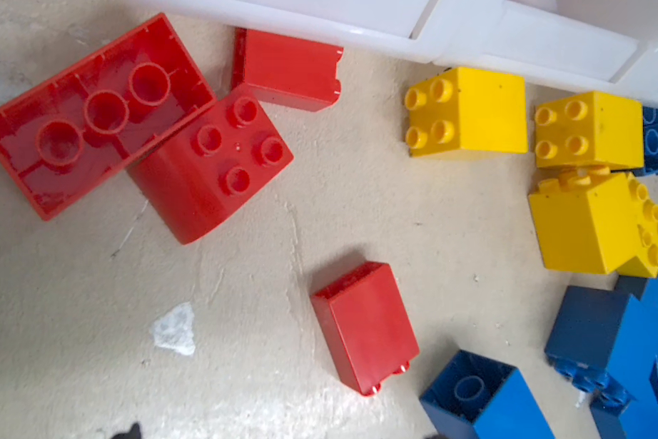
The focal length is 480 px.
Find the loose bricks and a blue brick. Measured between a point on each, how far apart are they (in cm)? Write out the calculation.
Loose bricks: pixel (365, 325), depth: about 18.6 cm
Blue brick: pixel (486, 418), depth: about 19.0 cm
Gap across the image: about 6.1 cm
Depth gap = 19.0 - 18.6 = 0.4 cm
Distance = sqrt(gap across the image^2 + depth gap^2) = sqrt(6.1^2 + 0.4^2) = 6.1 cm
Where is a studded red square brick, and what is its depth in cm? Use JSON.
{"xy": [211, 160], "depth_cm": 16.1}
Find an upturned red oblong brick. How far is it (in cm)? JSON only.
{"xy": [89, 117], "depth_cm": 14.5}
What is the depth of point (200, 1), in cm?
14.8
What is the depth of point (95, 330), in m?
0.160
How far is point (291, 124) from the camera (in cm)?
19.5
